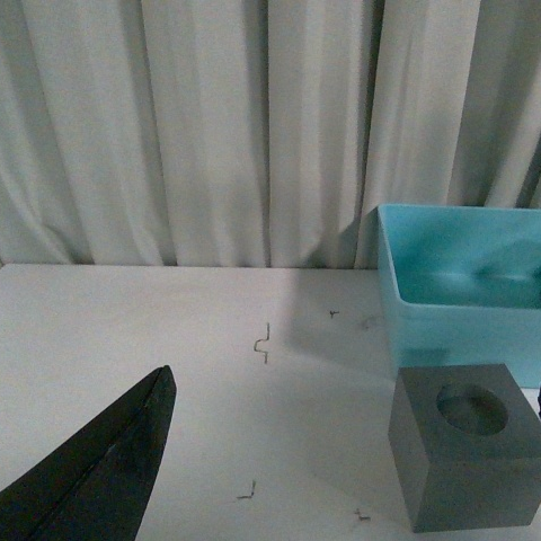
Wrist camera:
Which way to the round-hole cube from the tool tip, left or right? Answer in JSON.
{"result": "right"}
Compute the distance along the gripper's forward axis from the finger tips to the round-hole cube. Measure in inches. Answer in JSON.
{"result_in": 4.5}
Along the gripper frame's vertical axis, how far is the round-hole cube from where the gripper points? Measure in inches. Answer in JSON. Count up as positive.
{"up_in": -7.0}
